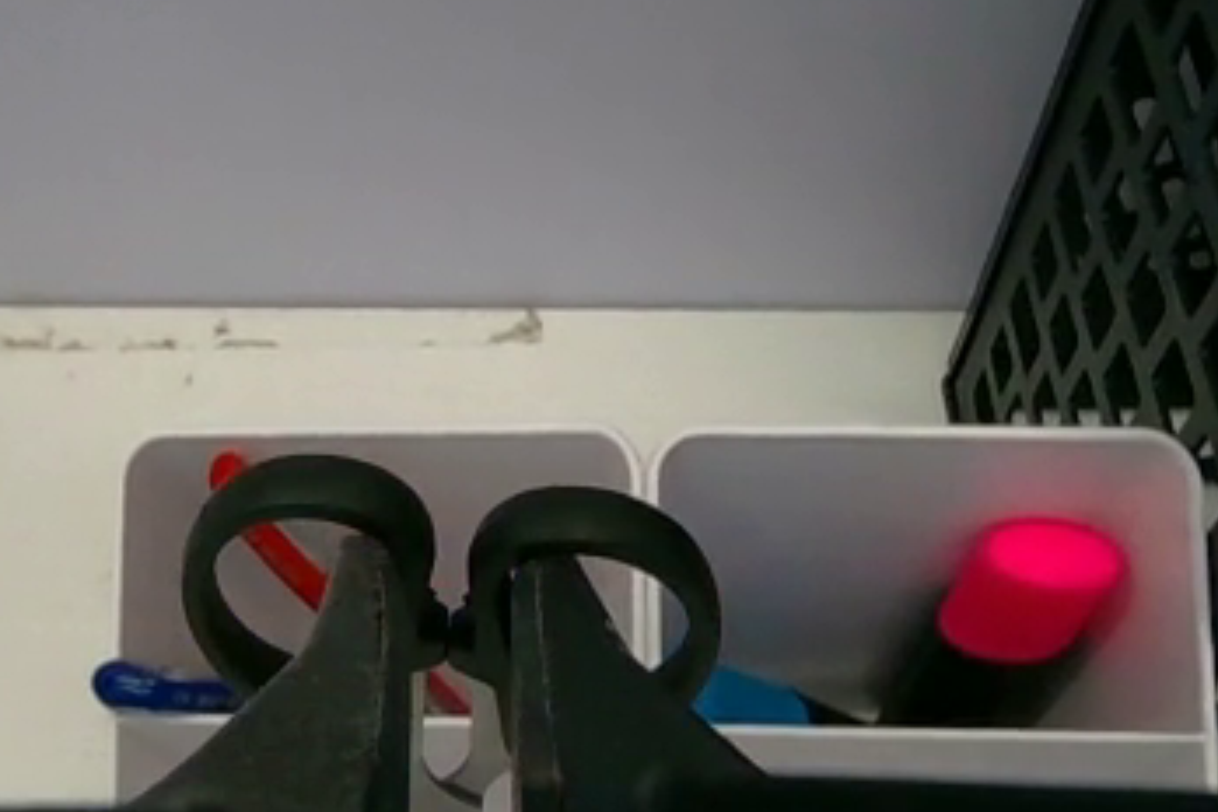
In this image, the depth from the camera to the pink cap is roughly 26 cm.
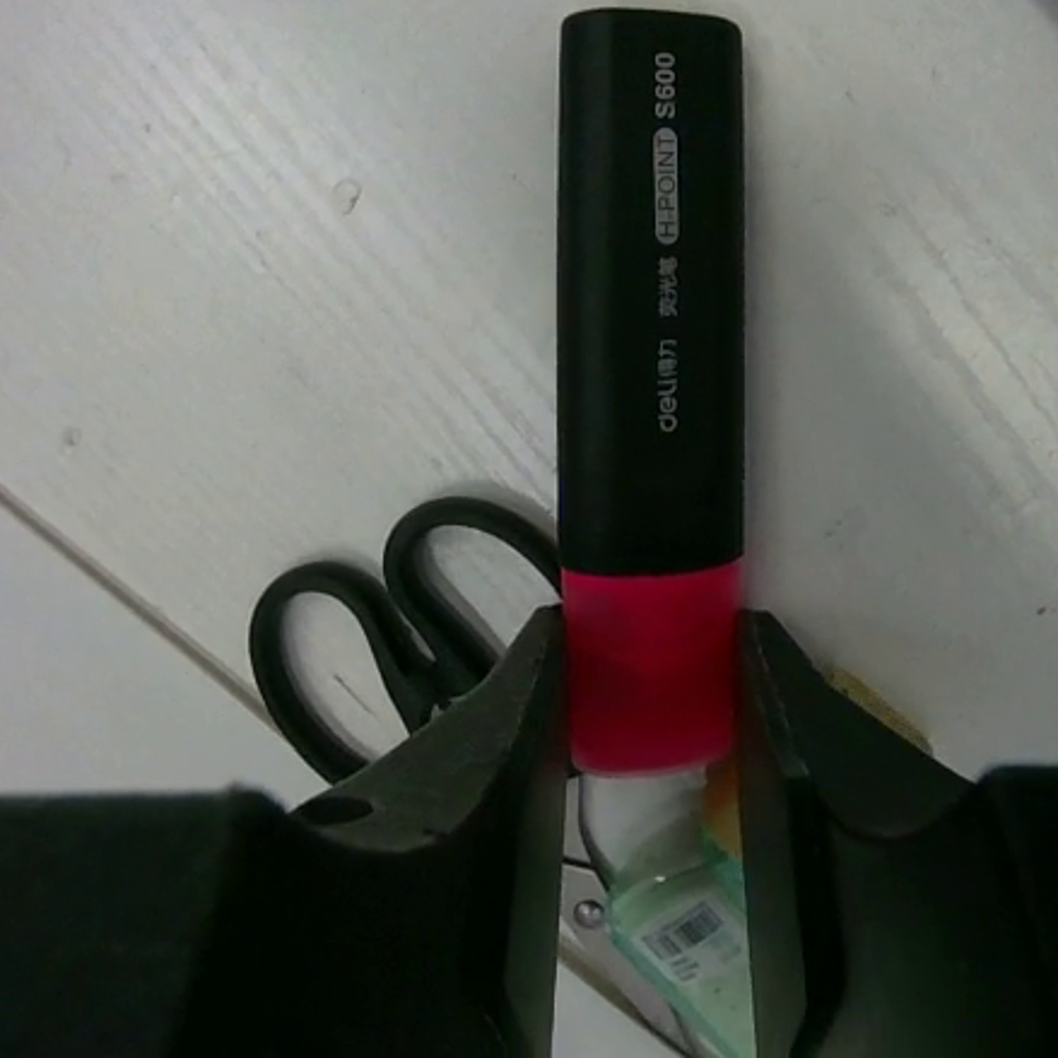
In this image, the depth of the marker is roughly 12 cm.
